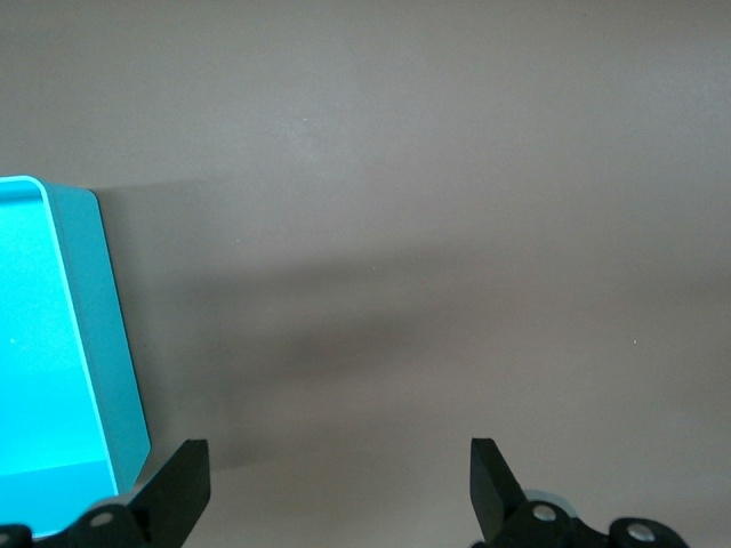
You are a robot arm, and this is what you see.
**Tell me how far into the scene pixel (562, 61) sits, measured from the camera.
A: 45.8 cm
B: 23.2 cm
C: 11.7 cm**
A

**Give me the direct distance from pixel (16, 160) to pixel (562, 61).
A: 88.1 cm
B: 35.1 cm
C: 55.6 cm
D: 139.5 cm**
C

**Depth difference? pixel (371, 482) vs. pixel (16, 160).
A: 5.5 cm
B: 22.5 cm
C: 2.7 cm
D: 11.1 cm**
D

